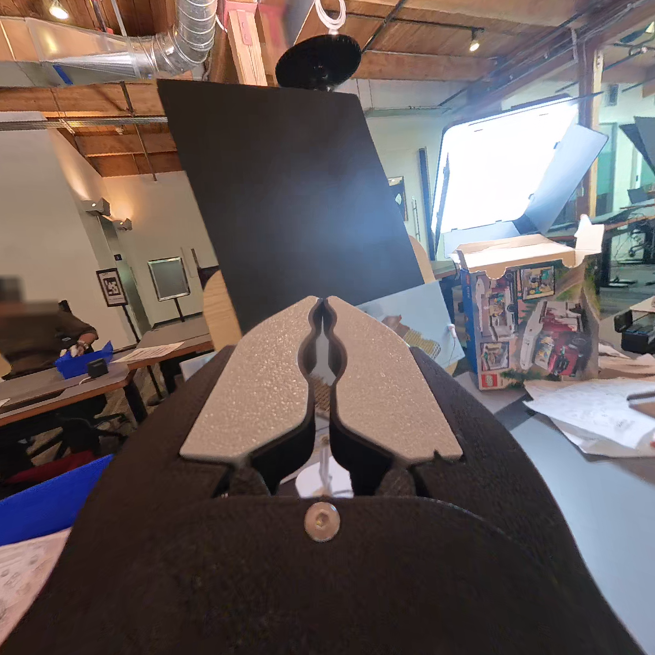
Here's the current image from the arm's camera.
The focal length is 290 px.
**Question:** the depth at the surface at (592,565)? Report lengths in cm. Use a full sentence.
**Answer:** As far as I can tell, the surface at (592,565) is 31.6 cm from the camera.

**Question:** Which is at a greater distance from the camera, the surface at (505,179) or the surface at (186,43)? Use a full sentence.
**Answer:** Of the two, the surface at (505,179) and the surface at (186,43), the farther is the surface at (186,43).

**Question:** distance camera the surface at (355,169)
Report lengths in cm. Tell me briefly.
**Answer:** The camera depth at the surface at (355,169) is 42.7 cm.

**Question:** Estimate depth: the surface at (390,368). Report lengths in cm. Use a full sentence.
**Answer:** The surface at (390,368) lies at roughly 8.8 cm from the camera.

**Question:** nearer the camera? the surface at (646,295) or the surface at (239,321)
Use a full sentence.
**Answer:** Of the surface at (646,295) and the surface at (239,321), the lower depth value goes to the surface at (239,321).

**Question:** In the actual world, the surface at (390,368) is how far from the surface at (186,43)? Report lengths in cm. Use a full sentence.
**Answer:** The surface at (390,368) and the surface at (186,43) sit about 306.1 cm from each other.

